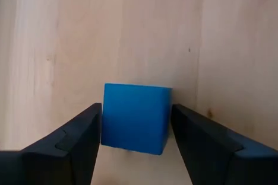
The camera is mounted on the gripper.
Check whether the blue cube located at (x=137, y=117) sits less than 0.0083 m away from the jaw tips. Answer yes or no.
no
